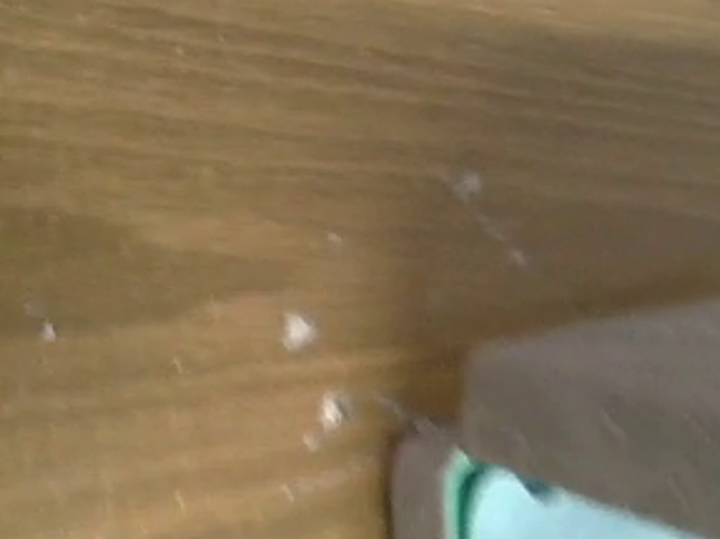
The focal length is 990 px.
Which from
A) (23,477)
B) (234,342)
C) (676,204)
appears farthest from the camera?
(676,204)

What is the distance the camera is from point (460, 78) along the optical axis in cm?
18.3

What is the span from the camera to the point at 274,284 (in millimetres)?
158

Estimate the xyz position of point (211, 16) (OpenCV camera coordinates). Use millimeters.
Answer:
(-23, -38, 154)

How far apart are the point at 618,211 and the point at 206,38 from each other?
0.314 feet

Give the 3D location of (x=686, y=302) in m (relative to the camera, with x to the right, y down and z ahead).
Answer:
(0.072, 0.007, 0.218)

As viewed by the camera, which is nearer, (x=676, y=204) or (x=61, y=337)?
(x=61, y=337)

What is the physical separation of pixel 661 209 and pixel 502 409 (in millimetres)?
86

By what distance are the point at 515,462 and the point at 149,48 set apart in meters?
0.08

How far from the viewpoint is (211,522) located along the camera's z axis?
149 mm

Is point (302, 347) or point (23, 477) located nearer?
point (23, 477)

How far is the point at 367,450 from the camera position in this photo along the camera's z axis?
6.54 inches

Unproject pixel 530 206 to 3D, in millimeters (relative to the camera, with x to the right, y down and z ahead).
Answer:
(33, -12, 192)

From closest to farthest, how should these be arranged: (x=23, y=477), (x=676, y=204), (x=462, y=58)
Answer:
(x=23, y=477), (x=462, y=58), (x=676, y=204)

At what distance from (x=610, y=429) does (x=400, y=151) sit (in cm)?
6.7

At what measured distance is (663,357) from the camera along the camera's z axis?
5.75 inches

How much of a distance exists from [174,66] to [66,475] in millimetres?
62

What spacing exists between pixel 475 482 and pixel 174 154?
0.243 feet

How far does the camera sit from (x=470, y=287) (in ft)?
0.59

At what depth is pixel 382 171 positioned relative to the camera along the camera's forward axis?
6.75 inches

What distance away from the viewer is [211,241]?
0.498 feet

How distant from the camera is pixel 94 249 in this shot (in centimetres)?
14.1
